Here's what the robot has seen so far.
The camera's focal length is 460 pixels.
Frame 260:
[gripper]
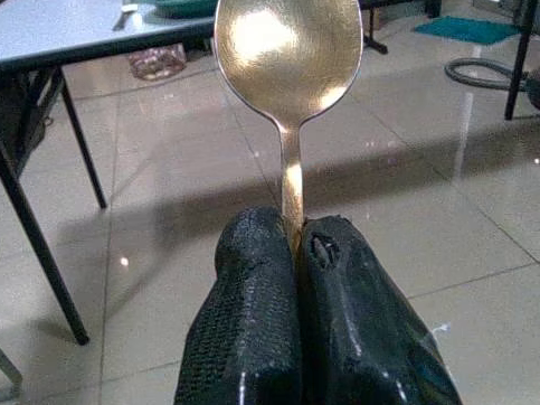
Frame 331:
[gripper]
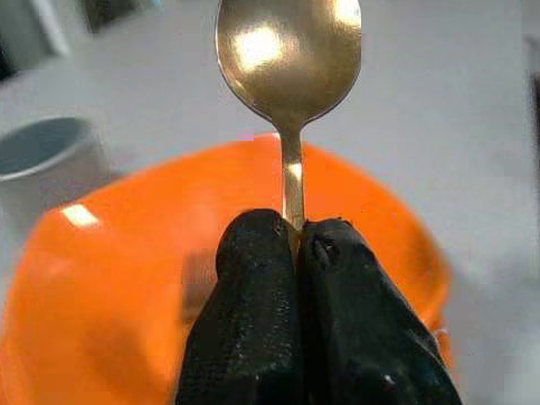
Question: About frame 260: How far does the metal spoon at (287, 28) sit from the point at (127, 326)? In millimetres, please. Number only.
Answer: 995

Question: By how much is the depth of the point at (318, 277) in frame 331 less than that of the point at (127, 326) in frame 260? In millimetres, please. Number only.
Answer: 929

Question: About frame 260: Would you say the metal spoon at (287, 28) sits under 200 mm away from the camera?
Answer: yes

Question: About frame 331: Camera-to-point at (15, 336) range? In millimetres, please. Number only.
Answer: 181

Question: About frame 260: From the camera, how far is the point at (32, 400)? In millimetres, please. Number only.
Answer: 883

